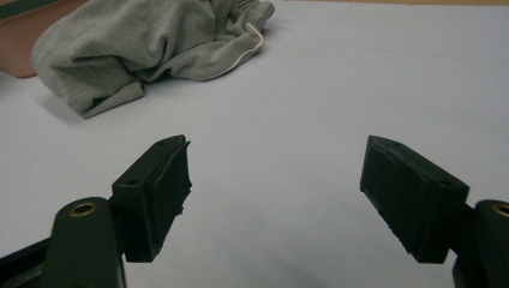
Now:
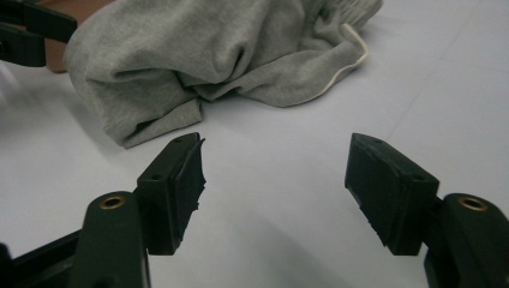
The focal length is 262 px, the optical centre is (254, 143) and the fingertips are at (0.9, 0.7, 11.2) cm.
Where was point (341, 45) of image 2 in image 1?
[242, 35]
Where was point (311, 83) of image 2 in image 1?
[220, 62]
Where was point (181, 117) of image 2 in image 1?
[127, 92]
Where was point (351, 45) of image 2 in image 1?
[248, 35]
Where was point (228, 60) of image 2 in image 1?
[157, 48]
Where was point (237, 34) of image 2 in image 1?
[161, 29]
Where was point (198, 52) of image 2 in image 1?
[134, 42]
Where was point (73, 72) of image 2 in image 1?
[39, 67]
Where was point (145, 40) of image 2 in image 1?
[94, 34]
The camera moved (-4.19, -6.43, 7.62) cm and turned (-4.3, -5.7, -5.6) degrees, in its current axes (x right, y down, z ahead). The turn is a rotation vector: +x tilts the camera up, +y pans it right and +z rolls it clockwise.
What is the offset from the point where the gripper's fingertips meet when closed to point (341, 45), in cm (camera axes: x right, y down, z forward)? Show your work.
In image 1: (242, 35)
Lens distortion: small
Without the rotation = (242, 35) rotated by (4.3, 5.7, 5.6) degrees = (280, 12)
Shift in x = 280 - 341 = -61 px
Pixels from centre = 280 - 254 = 26 px
Depth = (focal length · move right - pixels from centre · move ahead) / shift = (262 · (-4.19) - 26 · 7.62) / (-61) = (-1097.78 - 198.12) / (-61) = -1295.9 / (-61) = 21.2 cm
Right of the camera ≈ 7.2 cm
Down from the camera ≈ -8.1 cm
From the fingertips = (right, down, depth) - fingertips = (7.2, -8.1, 21.2) - (0.9, 0.7, 11.2) = (6.3, -8.8, 10.0) cm
Between the fingers? no
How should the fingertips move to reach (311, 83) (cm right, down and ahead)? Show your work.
In image 1: (220, 62)
Lens distortion: small
Without the rotation = (220, 62) rotated by (4.3, 5.7, 5.6) degrees = (255, 39)
Shift in x = 255 - 311 = -56 px
Pixels from centre = 255 - 254 = 1 px
Depth = (focal length · move right - pixels from centre · move ahead) / shift = (262 · (-4.19) - 1 · 7.62) / (-56) = (-1097.78 - 7.62) / (-56) = -1105.4 / (-56) = 19.7 cm
Right of the camera = (x - centre x) · depth / focal length = (311 - 254) · 19.7 / 262 = 4.3 cm
Down from the camera = (y - centre y) · depth / focal length = (83 - 143) · 19.7 / 262 = -4.5 cm
From the fingertips = (right, down, depth) - fingertips = (4.3, -4.5, 19.7) - (0.9, 0.7, 11.2) = (3.4, -5.2, 8.5) cm
Between the fingers? no
